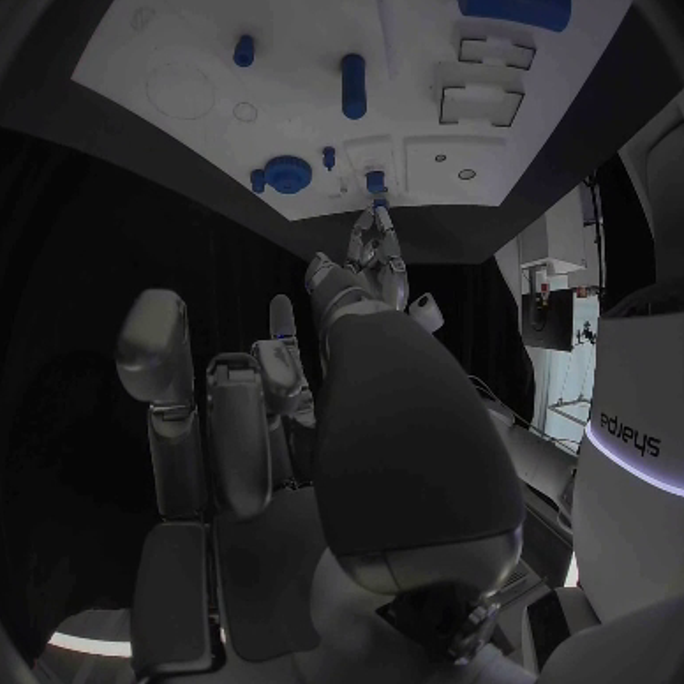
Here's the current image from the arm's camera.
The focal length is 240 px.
**I want to know how far point (x=390, y=150) is from point (x=409, y=214).
A: 2.8 centimeters B: 9.5 centimeters C: 5.1 centimeters D: 17.7 centimeters**
D

**Point (x=505, y=341) to point (x=358, y=108), how far?
A: 391.2 centimeters B: 583.2 centimeters C: 176.0 centimeters D: 262.4 centimeters**
C

**Estimate depth: point (x=358, y=108).
A: 12.1 centimeters B: 4.5 centimeters C: 7.4 centimeters D: 2.8 centimeters**
A

**Length of the straight line joining point (x=492, y=214) and point (x=238, y=161)?
A: 64.8 centimeters B: 104.0 centimeters C: 40.4 centimeters**
C

**In this picture, how far from the camera is point (x=505, y=341)?
A: 287.1 centimeters B: 569.9 centimeters C: 1131.2 centimeters D: 144.6 centimeters**
D

**distance from camera to point (x=409, y=214)?
A: 84.1 centimeters B: 38.4 centimeters**
B

